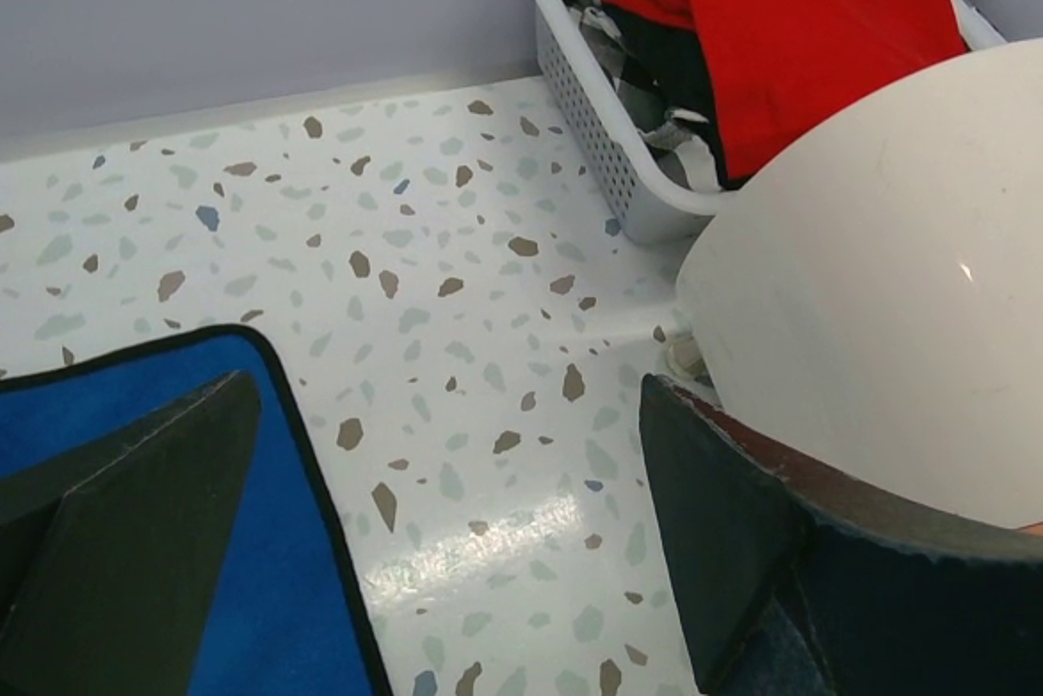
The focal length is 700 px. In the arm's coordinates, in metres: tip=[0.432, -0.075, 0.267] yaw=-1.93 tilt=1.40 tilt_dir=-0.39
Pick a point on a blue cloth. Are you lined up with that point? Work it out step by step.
Blue cloth: pixel (282, 629)
Going straight down, the gripper lands at: (391, 573)
Offset right in the image ≈ -0.051 m
Offset up in the image ≈ -0.027 m
Image right, in the arm's axes = (cos(yaw), sin(yaw)) = (cos(-1.93), sin(-1.93)) = (-0.352, -0.936)
Image up, in the arm's axes = (-sin(yaw), cos(yaw)) = (0.936, -0.352)
Move = offset right × image right + offset up × image up = -0.051 × (-0.352, -0.936) + (-0.027) × (0.936, -0.352) = (-0.007, 0.057) m
New position = tip + move = (0.432, -0.075) + (-0.007, 0.057) = (0.425, -0.018) m
Length of the move = √((-0.007)² + 0.057²) = 0.057 m
Lined up (within 0.02 m)? 0.057 ≥ 0.02, so no
